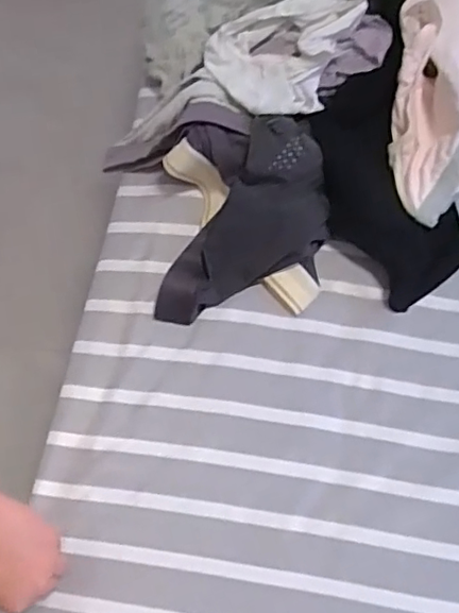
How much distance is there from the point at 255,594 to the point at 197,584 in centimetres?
4.9

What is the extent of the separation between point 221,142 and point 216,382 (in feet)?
0.755

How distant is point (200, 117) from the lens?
1.987 feet

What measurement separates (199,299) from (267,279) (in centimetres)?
6.8

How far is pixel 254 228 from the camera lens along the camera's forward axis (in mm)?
596

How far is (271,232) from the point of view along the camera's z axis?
59.0 cm

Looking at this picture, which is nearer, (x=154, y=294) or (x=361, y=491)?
(x=361, y=491)

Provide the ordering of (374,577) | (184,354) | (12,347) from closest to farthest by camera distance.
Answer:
(374,577), (184,354), (12,347)

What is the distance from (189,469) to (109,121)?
29.14 inches

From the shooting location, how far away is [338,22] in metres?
0.610

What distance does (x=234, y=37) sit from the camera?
0.628 m

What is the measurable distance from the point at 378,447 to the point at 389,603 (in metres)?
0.124

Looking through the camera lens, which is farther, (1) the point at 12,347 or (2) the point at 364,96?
(1) the point at 12,347

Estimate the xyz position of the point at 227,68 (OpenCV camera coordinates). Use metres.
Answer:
(-0.002, -0.239, 0.620)

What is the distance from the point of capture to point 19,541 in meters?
0.478

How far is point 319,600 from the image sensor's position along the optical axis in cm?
52.1

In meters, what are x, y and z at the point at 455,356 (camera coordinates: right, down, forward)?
(0.211, 0.046, 0.592)

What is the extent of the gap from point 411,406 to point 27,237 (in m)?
0.838

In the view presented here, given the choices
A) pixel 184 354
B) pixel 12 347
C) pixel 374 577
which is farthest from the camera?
pixel 12 347

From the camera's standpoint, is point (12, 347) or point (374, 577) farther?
point (12, 347)

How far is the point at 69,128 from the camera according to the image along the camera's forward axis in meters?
1.148

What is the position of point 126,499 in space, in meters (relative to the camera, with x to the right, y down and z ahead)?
(-0.090, 0.168, 0.553)

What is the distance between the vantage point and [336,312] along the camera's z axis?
0.603m
